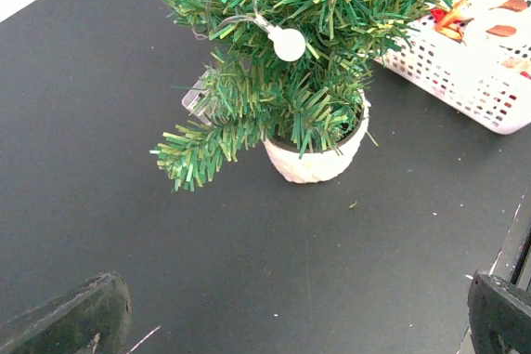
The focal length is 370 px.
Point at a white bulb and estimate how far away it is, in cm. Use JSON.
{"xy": [290, 40], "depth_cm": 17.6}
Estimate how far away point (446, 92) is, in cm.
38.5
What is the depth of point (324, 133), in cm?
21.5
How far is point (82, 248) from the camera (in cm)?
34.0
